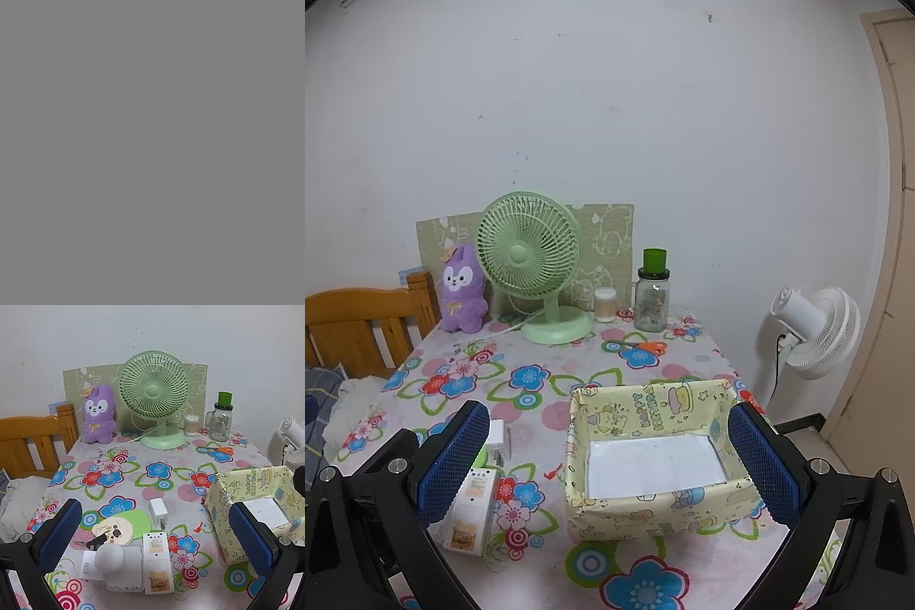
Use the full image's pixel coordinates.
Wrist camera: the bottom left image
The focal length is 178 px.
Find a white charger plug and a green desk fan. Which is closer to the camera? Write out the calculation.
White charger plug: pixel (158, 509), depth ~ 33.0 cm
Green desk fan: pixel (155, 397), depth ~ 48.6 cm
Depths: 33.0 < 48.6
Closer to the camera: white charger plug
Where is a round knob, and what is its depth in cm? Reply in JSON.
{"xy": [108, 558], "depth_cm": 23.1}
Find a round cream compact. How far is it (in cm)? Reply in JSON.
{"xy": [116, 530], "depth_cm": 30.6}
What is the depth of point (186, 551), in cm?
28.1
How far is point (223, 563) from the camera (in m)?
0.250
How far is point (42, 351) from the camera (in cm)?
54.5
